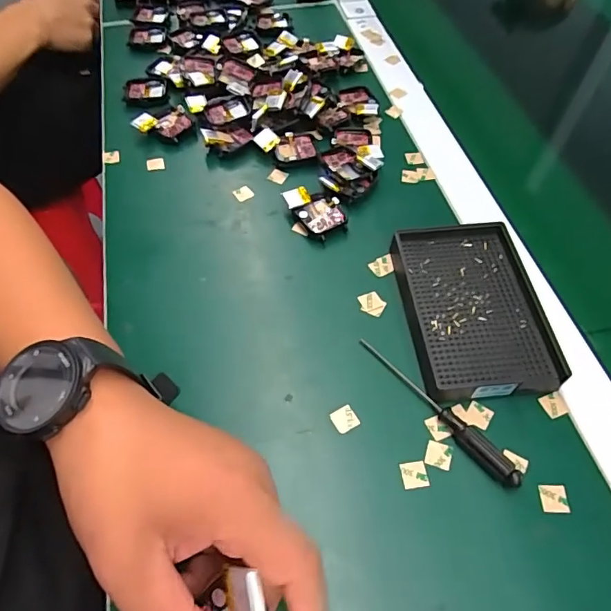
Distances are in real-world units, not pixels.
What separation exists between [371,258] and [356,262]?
0.54 inches

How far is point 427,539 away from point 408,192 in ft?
0.952

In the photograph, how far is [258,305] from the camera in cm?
36.5

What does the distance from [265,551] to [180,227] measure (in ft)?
0.930

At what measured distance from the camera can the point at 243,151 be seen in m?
0.458

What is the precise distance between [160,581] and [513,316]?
278mm

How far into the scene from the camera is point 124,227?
404 millimetres

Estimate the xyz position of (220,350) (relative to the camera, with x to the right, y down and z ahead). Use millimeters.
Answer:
(-62, 33, 345)

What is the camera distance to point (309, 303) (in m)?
0.366

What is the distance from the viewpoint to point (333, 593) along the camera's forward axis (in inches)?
10.34

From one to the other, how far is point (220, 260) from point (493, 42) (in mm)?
1676

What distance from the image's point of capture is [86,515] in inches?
7.95

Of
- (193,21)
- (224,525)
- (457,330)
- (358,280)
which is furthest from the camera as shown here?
(193,21)

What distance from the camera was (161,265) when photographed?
1.260 feet

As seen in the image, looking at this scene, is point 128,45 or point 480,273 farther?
point 128,45

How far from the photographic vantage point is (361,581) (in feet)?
0.874

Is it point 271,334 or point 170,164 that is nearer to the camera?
point 271,334

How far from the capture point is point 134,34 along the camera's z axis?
56.4 centimetres

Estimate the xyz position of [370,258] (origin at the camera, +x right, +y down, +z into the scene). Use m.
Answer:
(0.053, -0.038, 0.391)

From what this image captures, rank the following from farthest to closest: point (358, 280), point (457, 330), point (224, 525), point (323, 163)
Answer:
1. point (323, 163)
2. point (358, 280)
3. point (457, 330)
4. point (224, 525)

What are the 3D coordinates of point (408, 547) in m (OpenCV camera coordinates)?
(0.059, 0.139, 0.275)

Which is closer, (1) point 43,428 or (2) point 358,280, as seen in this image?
(1) point 43,428

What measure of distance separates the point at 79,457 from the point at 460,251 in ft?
0.981
